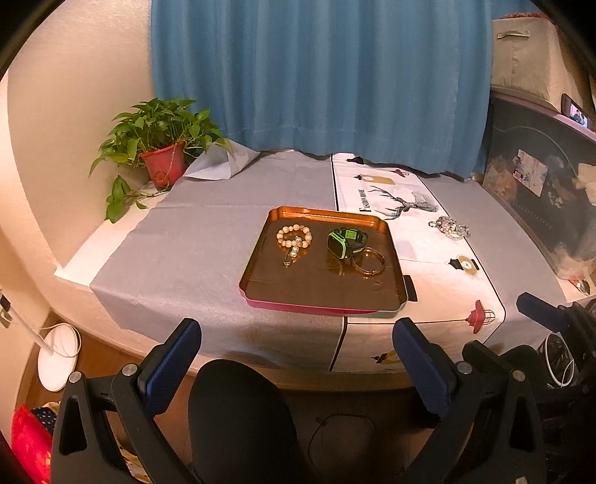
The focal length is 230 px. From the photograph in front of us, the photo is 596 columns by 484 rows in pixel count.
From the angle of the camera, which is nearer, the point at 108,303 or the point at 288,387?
the point at 108,303

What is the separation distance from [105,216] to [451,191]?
1.161 meters

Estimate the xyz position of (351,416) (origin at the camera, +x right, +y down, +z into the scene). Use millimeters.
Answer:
(180, 538, 598)

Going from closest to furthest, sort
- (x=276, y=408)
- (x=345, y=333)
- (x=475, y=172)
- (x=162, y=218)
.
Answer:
(x=276, y=408)
(x=345, y=333)
(x=162, y=218)
(x=475, y=172)

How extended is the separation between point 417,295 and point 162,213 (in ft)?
2.023

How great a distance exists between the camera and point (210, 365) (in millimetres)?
275

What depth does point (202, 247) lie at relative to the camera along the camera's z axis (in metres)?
0.427

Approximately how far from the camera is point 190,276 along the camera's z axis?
36.7 cm

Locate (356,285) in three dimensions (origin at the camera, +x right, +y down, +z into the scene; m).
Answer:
(0.095, 0.052, 0.353)

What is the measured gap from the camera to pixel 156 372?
0.214ft

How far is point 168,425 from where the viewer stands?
0.550 meters

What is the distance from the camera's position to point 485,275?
358 mm

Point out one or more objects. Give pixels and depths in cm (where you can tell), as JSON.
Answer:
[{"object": "beige bead bracelet", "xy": [293, 237]}, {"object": "red pot", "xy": [164, 164], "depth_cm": 57.4}, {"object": "dark patterned box", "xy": [544, 194]}, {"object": "silver crystal bracelet", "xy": [449, 226]}, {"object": "blue curtain", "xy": [320, 75], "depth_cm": 57.6}, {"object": "copper tray", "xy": [261, 283], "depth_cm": 35.9}]

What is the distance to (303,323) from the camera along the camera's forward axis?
1.005 feet

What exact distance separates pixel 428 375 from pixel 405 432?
2.597 ft

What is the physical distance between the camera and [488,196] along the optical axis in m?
0.665

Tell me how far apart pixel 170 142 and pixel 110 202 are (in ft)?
0.872

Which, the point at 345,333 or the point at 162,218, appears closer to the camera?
the point at 345,333
